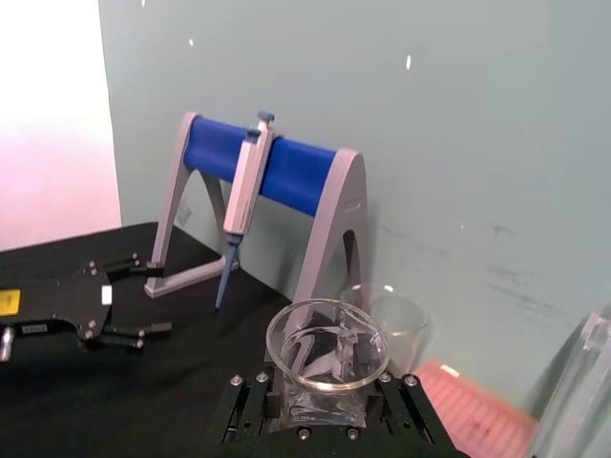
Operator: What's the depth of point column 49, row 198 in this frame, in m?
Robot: Looks like 0.933 metres.
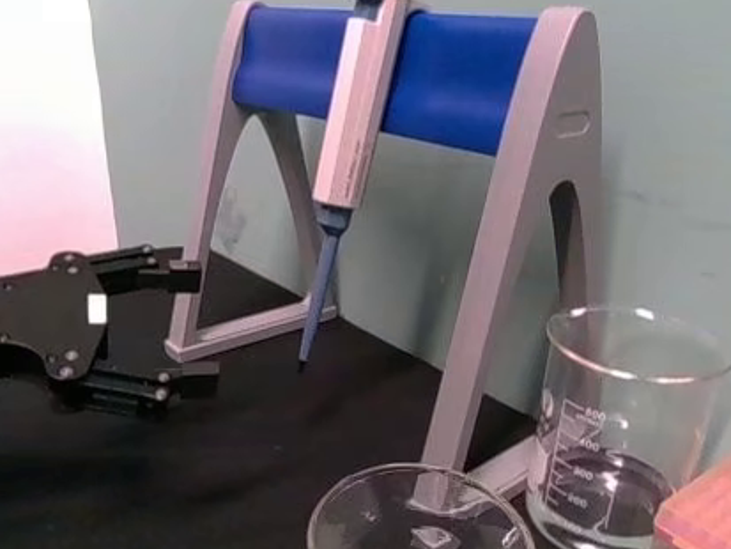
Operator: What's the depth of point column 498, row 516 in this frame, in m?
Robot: Looks like 0.152 metres.
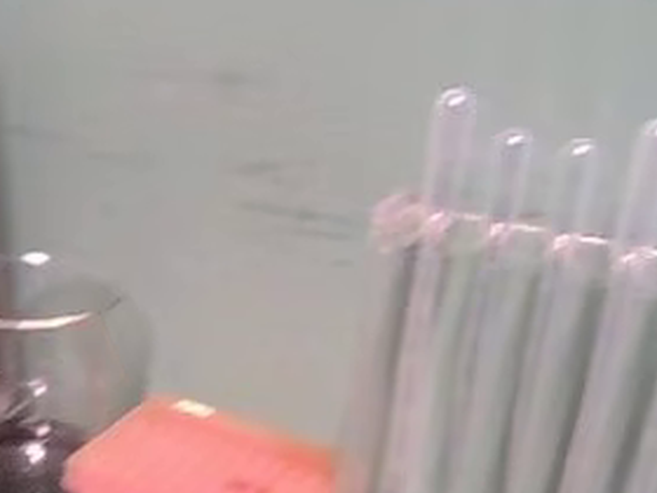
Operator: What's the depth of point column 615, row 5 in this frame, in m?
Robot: Looks like 0.368 metres.
